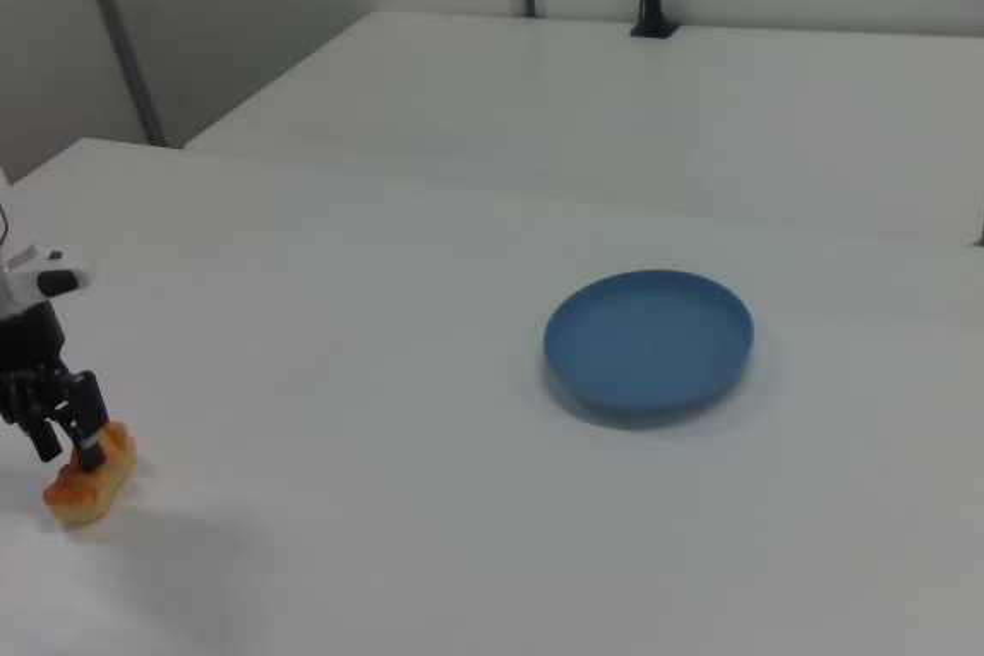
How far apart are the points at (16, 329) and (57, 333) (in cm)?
4.3
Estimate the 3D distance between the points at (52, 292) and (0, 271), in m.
0.05
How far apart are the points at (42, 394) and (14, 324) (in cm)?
7.8
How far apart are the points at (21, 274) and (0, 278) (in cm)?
1.6
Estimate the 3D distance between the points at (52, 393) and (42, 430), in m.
0.09
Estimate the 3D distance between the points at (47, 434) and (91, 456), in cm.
7.7
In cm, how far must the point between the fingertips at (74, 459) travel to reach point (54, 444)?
3.4
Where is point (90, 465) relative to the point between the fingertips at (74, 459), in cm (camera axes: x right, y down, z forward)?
2.7, -0.1, -2.7
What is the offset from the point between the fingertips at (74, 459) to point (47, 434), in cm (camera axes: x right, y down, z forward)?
-3.1, -2.4, 0.9
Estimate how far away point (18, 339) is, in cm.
94.1
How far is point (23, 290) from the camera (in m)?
0.93
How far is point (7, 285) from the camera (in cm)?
91.9
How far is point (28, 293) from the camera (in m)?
0.93
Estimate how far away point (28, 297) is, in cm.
93.2
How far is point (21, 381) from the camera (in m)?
0.98
